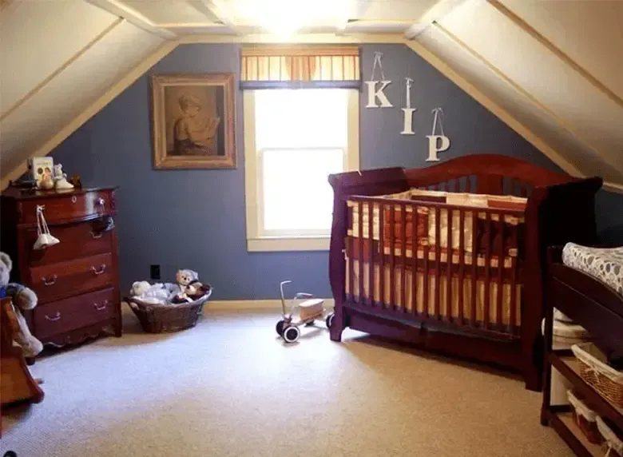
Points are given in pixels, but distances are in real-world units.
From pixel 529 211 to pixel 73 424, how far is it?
225cm

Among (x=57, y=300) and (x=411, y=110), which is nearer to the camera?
(x=57, y=300)

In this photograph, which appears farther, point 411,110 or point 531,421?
point 411,110

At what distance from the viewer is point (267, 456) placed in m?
2.65

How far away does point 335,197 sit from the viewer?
3994 millimetres

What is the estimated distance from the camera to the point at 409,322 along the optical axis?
3.78 meters

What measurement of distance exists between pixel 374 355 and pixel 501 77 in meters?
1.69

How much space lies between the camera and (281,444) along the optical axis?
2.74 m

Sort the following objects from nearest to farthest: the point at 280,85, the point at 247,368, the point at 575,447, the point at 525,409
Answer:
the point at 575,447, the point at 525,409, the point at 247,368, the point at 280,85

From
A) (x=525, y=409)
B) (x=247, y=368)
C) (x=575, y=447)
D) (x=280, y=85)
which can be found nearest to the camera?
(x=575, y=447)

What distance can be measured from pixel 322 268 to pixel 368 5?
190 cm

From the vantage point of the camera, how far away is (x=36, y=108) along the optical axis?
12.5 ft

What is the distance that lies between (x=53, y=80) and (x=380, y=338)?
7.55ft

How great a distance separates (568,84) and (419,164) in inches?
64.0

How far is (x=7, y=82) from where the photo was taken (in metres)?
3.19

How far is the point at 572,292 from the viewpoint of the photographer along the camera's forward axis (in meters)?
2.59

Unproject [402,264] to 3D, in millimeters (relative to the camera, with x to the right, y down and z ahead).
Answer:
(489, 196, 3725)

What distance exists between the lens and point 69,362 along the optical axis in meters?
3.73

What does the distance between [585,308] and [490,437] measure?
69 centimetres

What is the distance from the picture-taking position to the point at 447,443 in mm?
2740

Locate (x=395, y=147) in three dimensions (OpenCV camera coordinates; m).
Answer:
(0.57, -0.55, 4.68)

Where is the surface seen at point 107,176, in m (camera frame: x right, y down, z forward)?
(-1.38, -0.35, 4.66)

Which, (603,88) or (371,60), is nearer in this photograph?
(603,88)
